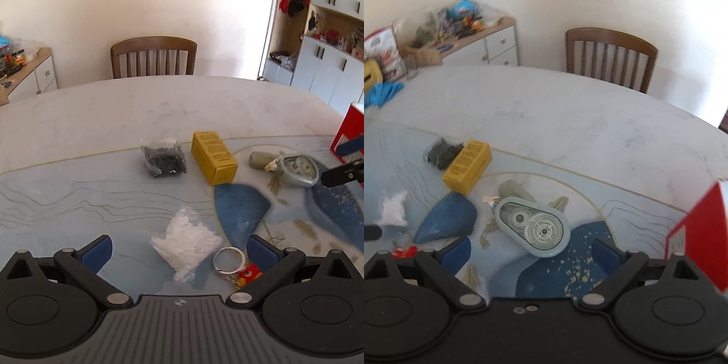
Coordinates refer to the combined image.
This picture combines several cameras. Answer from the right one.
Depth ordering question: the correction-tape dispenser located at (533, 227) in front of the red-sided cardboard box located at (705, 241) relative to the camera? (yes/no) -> No.
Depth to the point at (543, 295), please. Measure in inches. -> It's about 7.3 inches away.
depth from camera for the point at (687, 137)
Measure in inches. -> Close to 13.2 inches.
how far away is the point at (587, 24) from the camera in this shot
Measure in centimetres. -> Looks like 84.0 centimetres.
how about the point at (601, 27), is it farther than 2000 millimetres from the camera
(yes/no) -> No.
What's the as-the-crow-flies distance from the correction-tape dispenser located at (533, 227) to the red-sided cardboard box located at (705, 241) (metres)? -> Straight line: 0.168 metres.
